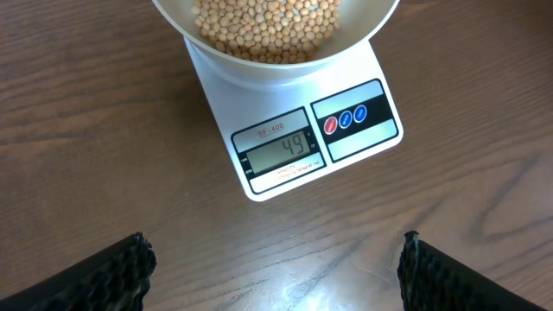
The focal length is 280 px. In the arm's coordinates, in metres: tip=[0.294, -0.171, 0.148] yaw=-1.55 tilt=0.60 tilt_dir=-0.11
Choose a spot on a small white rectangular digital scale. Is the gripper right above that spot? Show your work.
Small white rectangular digital scale: pixel (304, 125)
Spot straight below the gripper: (261, 217)
Error right in the picture: about 0.036 m
Error up in the picture: about 0.080 m
Picture right, in the arm's axes = (cos(yaw), sin(yaw)) = (cos(-1.55), sin(-1.55)) = (0.021, -1.000)
Picture up, in the arm's axes = (-sin(yaw), cos(yaw)) = (1.000, 0.021)
Move = error right * picture right + error up * picture up = 0.036 * (0.021, -1.000) + 0.080 * (1.000, 0.021) = (0.081, -0.034) m
Goal = tip + move = (0.294, -0.171) + (0.081, -0.034) = (0.375, -0.205) m
Length of the move = sqrt(0.081^2 + (-0.034)^2) = 0.088 m
Lined up (within 0.02 m)? 0.088 >= 0.02, so no
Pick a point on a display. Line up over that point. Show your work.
Display: pixel (287, 148)
Spot straight below the gripper: (261, 217)
Error right in the picture: about 0.020 m
Error up in the picture: about 0.061 m
Picture right, in the arm's axes = (cos(yaw), sin(yaw)) = (cos(-1.55), sin(-1.55)) = (0.021, -1.000)
Picture up, in the arm's axes = (-sin(yaw), cos(yaw)) = (1.000, 0.021)
Move = error right * picture right + error up * picture up = 0.020 * (0.021, -1.000) + 0.061 * (1.000, 0.021) = (0.061, -0.019) m
Goal = tip + move = (0.294, -0.171) + (0.061, -0.019) = (0.355, -0.190) m
Length of the move = sqrt(0.061^2 + (-0.019)^2) = 0.064 m
Lined up already (within 0.02 m)? 0.064 >= 0.02, so no
